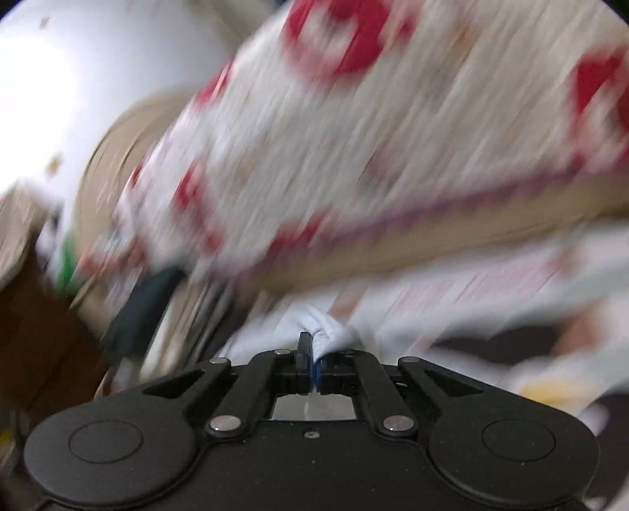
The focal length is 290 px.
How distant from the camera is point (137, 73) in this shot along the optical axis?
1.439 metres

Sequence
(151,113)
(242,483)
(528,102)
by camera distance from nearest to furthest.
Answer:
1. (242,483)
2. (528,102)
3. (151,113)

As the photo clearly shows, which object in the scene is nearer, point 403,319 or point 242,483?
point 242,483

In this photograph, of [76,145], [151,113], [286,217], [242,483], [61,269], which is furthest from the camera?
[151,113]

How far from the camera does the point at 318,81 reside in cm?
41.9

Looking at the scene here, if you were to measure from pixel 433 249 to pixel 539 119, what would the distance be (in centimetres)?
30.9

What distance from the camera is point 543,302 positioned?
0.308 meters

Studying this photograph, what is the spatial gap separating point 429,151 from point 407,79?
0.394ft

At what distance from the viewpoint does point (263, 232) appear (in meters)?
0.665

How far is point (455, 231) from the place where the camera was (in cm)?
46.7

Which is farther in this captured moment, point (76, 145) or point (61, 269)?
point (76, 145)

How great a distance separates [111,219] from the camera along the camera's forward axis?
3.859 feet

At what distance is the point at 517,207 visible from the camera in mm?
385

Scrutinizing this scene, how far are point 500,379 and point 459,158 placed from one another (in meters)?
0.325

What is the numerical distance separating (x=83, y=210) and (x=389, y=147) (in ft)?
4.565

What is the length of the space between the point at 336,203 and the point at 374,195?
0.078 m

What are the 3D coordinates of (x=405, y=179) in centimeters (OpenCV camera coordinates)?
(15.8, -15.3, 45.5)

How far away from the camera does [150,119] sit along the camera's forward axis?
134.6 centimetres

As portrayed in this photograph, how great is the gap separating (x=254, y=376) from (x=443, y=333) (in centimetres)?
37.6

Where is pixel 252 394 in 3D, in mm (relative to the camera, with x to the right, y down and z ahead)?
(-15, 31, 69)

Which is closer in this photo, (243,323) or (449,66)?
(449,66)

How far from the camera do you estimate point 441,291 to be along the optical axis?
18.33 inches

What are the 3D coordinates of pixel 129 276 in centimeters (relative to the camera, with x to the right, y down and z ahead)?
(-63.8, 1.7, 88.7)
